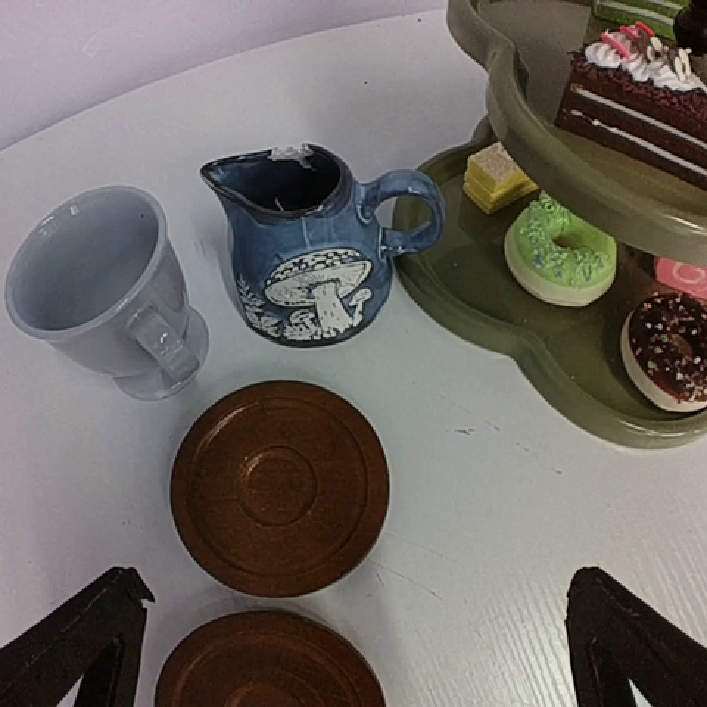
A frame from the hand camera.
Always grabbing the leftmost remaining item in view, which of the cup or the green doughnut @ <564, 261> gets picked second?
the green doughnut
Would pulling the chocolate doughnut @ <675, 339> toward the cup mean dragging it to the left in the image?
yes
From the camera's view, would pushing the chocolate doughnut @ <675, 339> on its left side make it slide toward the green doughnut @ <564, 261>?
no
